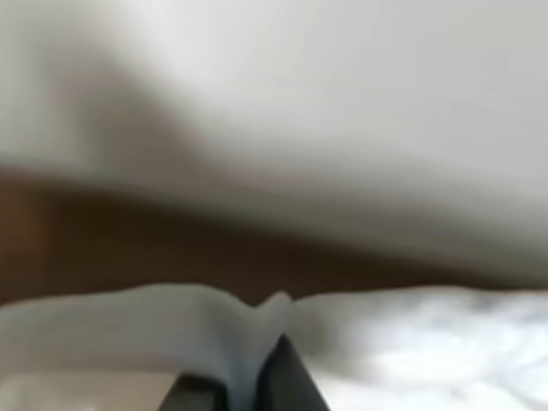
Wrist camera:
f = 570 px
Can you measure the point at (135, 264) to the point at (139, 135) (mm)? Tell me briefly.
Just about 117 millimetres.
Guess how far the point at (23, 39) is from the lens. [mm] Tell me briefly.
Estimated at 348 millimetres.
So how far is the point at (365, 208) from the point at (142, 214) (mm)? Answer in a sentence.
My estimate is 206 millimetres.
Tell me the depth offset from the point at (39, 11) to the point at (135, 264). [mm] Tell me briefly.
Roughly 157 millimetres.
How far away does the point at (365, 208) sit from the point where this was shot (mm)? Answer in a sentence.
The point at (365, 208) sits about 543 millimetres away.
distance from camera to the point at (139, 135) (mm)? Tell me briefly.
440 millimetres, roughly.
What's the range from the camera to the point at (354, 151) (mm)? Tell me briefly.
Approximately 464 millimetres.
